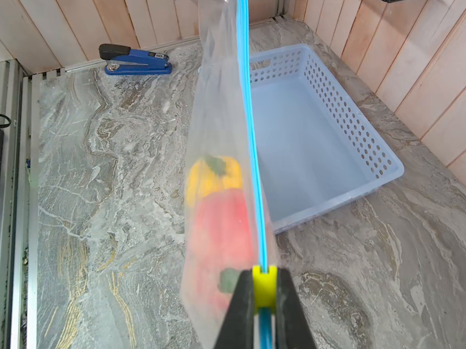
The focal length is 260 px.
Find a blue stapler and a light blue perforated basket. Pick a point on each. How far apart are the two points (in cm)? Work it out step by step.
Blue stapler: at (130, 60), depth ≈ 60.4 cm
Light blue perforated basket: at (327, 160), depth ≈ 51.9 cm
Gap across the image ≈ 48.2 cm
Depth gap = 60.4 − 51.9 = 8.5 cm
Distance = √(gap across the image² + depth gap²) = √(48.2² + 8.5²) = 48.9 cm
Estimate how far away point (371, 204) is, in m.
0.468
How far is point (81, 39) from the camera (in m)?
0.653
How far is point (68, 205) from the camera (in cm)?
43.7
